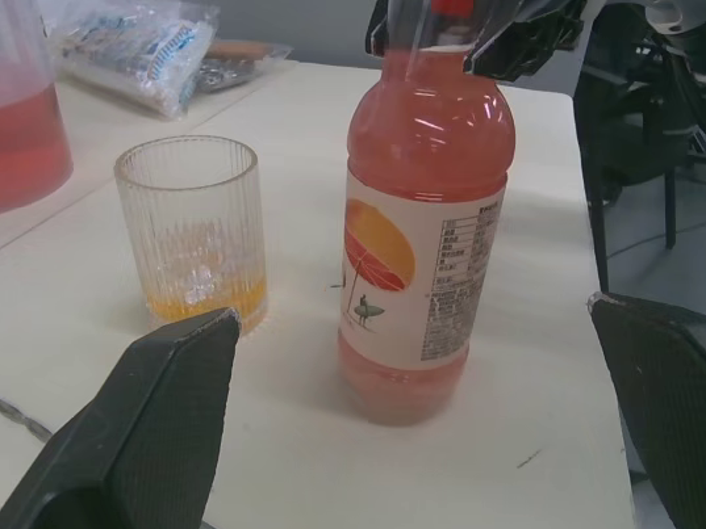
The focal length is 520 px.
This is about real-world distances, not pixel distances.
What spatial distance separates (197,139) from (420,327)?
161 millimetres

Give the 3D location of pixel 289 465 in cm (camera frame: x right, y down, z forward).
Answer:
(-2.7, 8.6, 22.2)

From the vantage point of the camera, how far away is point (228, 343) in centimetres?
9.3

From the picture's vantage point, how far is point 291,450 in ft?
0.745

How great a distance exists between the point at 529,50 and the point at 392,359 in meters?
0.134

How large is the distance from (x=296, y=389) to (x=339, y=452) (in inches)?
1.71

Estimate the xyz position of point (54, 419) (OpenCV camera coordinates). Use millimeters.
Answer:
(-138, 72, 240)

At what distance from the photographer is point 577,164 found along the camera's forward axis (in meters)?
0.488

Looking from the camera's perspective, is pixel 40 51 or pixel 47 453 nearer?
pixel 47 453

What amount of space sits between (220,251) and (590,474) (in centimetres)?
19.7

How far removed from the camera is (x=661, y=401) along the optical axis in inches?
2.96

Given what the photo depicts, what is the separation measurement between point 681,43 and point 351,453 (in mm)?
282

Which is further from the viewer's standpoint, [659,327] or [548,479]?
[548,479]

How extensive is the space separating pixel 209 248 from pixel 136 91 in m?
0.379

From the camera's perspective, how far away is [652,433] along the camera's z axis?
0.255 feet

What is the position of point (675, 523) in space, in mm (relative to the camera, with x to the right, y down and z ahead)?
(47, 38, 73)

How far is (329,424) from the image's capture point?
23.9 cm

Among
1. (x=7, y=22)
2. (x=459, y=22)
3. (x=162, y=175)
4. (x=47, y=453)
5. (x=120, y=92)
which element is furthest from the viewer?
(x=120, y=92)

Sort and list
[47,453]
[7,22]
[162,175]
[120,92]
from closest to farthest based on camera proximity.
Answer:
[47,453] < [162,175] < [7,22] < [120,92]

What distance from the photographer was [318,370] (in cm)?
26.8

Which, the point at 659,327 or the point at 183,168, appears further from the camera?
the point at 183,168

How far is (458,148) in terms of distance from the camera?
17.9cm

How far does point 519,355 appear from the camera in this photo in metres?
0.277
